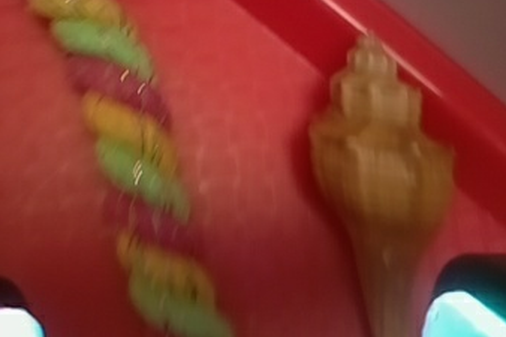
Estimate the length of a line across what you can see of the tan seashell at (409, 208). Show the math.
True size ≈ 2.5 cm
Endpoints: (345, 229), (452, 195)
Size in pixels = √((452 - 345)² + (229 - 195)²) = 112 px
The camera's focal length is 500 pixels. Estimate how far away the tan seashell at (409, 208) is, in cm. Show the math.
Distance = focal length × true size / size in pixels = 500 × 2.5 / 112 = 11.2 cm
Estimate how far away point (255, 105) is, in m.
0.130
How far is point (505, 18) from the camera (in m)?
0.141
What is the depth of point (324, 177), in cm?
11.5
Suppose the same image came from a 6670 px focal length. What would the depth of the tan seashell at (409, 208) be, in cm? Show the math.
Distance = focal length × true size / size in pixels = 6670 × 2.5 / 112 = 148.9 cm
